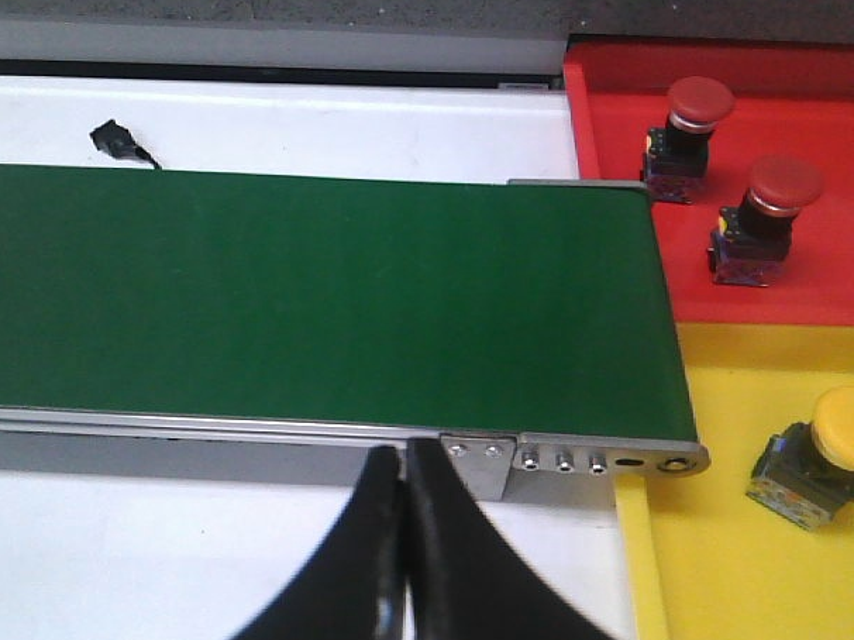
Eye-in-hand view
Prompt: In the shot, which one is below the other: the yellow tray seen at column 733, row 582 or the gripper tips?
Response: The yellow tray seen at column 733, row 582 appears below the gripper tips in the shot.

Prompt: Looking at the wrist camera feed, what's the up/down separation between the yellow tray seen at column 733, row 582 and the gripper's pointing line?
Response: That's 0.161 m down, gripper frame.

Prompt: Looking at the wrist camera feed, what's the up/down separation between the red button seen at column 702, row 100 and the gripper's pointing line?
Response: That's 0.040 m up, gripper frame.

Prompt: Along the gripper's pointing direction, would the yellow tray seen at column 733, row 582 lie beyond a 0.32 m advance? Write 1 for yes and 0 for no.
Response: 0

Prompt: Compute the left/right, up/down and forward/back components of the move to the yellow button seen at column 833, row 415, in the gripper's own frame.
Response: Go 0.176 m right, 0.073 m down and 0.159 m forward.

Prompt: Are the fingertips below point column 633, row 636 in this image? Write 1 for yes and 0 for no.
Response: 0.

